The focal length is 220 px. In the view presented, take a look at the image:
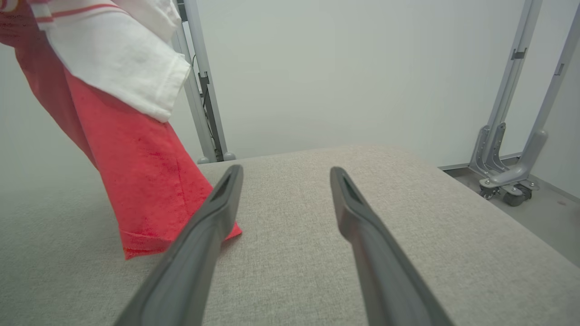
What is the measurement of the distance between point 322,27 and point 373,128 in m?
0.350

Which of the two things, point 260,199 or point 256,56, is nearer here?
point 260,199

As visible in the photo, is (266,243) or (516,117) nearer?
(266,243)

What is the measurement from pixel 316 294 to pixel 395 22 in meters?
0.738

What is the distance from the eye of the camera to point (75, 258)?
0.741 ft

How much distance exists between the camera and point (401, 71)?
0.678m

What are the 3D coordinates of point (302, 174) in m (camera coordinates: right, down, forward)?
(0.018, -0.008, 0.350)

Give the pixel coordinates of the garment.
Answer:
(145, 180)

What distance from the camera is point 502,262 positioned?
0.644ft

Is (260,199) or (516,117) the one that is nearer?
(260,199)

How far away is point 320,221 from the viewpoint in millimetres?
257

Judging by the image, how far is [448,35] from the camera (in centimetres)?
64.0

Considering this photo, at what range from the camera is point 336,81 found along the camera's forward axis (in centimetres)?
67.2

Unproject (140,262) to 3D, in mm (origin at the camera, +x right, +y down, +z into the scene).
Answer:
(-152, 85, 219)

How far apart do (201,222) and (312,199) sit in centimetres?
22.2

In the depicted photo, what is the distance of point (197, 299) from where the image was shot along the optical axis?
61mm

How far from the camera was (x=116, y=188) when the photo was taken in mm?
175

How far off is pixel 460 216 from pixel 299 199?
0.190 metres
